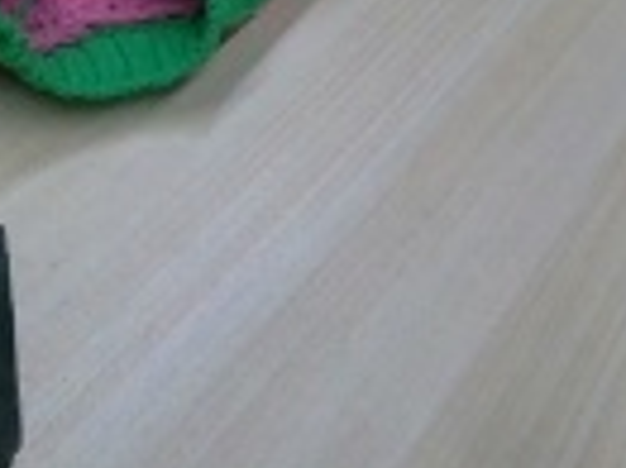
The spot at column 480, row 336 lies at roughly 17.1 centimeters from the camera.
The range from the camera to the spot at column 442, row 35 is 21.4 centimeters.
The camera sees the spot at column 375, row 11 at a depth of 21.6 centimeters.
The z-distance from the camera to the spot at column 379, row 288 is 17.4 centimeters.
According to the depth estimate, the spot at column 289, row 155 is 19.0 centimeters from the camera.
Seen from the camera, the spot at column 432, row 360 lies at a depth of 16.7 centimeters.
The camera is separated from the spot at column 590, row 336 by 17.3 centimeters.
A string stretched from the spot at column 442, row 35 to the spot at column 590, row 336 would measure 7.4 centimeters.
